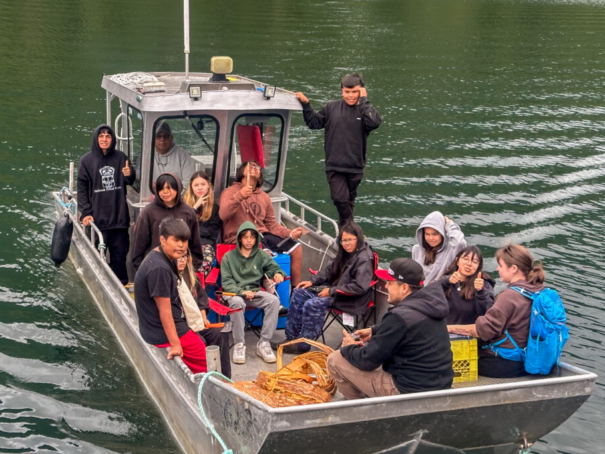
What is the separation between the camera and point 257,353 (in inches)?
339

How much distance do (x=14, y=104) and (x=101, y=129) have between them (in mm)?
12184

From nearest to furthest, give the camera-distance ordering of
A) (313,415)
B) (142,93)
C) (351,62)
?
1. (313,415)
2. (142,93)
3. (351,62)

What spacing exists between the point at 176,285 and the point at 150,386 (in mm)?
2289

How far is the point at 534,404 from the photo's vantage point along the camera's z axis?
6655 millimetres

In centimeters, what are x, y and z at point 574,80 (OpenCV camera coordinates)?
(913, -494, 2619)

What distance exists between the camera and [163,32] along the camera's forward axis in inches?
1212

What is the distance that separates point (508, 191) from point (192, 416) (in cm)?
1102

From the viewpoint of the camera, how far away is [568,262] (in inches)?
525

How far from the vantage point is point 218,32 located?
31.2 metres

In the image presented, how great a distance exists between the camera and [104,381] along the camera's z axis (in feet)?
30.4

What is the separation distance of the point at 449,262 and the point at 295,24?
28.1 meters

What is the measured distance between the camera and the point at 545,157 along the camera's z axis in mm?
18585

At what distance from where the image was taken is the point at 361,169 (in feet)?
33.7

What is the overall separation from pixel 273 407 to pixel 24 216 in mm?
9435

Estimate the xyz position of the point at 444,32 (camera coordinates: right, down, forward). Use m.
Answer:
(6.29, -8.63, 34.62)

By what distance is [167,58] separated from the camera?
26.3m

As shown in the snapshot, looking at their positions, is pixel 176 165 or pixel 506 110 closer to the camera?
pixel 176 165

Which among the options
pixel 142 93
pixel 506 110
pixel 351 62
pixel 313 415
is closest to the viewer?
pixel 313 415

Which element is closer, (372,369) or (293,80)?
(372,369)

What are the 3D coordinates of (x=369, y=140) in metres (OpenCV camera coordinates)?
(1.69, -2.19, 19.64)

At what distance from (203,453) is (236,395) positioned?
1.36m

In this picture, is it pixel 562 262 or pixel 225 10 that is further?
pixel 225 10
